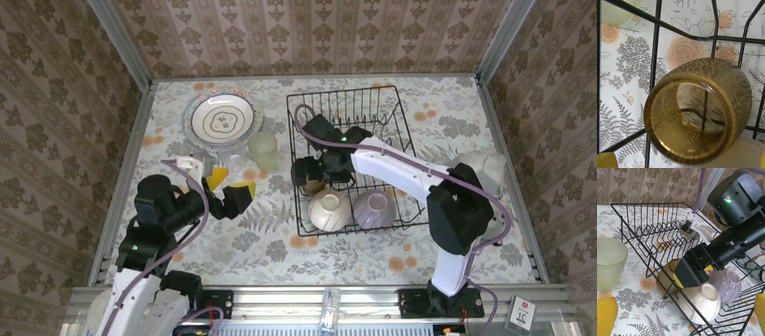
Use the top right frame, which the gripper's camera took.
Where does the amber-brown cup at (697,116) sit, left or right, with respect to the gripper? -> Right.
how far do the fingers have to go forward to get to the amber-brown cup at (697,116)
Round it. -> 0.09m.
